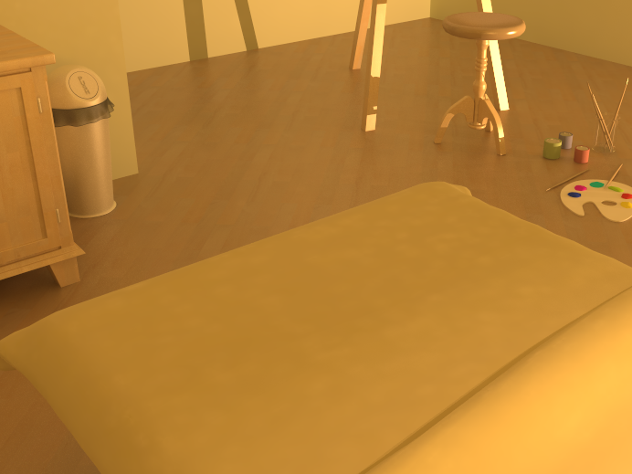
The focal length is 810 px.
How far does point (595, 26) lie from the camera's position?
15.7 feet

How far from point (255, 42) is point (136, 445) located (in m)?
4.09

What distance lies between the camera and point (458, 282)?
168 centimetres

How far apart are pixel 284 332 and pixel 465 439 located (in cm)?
46

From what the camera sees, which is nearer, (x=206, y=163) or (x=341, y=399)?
(x=341, y=399)

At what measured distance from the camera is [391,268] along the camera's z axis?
68.5 inches

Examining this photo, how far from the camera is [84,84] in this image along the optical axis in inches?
110

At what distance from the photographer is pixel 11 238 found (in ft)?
7.81

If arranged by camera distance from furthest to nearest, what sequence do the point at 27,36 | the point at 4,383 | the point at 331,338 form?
1. the point at 27,36
2. the point at 4,383
3. the point at 331,338

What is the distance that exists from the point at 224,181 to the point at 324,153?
0.49 metres

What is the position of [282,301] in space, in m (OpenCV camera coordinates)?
(-0.07, 0.13, 1.63)

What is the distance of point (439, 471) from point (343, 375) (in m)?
0.31

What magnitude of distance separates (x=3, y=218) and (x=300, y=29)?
3280 mm

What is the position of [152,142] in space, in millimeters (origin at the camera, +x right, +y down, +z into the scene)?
(-725, -425, 3647)

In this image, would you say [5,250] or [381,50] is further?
[381,50]

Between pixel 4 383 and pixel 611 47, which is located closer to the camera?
pixel 4 383

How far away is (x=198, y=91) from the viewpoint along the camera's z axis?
14.1 feet

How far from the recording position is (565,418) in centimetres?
126

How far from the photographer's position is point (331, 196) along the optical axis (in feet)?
10.1

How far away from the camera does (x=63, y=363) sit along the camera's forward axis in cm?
150

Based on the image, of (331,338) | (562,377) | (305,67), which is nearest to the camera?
(562,377)

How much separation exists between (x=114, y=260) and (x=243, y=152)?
1.00 metres

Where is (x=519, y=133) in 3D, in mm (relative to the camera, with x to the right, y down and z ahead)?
(939, -477, 3678)
